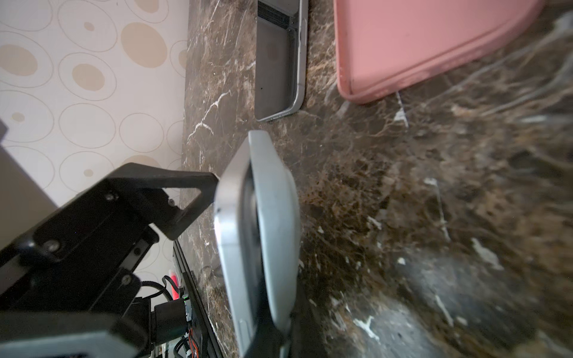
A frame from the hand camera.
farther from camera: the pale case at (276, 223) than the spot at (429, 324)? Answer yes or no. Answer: No
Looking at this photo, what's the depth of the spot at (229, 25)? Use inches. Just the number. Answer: 11
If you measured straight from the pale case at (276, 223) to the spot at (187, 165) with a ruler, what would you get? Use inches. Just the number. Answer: 20
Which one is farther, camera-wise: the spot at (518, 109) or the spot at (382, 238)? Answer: spot at (382, 238)
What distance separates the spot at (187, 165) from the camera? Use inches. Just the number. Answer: 20
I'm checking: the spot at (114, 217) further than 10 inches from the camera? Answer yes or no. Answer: No
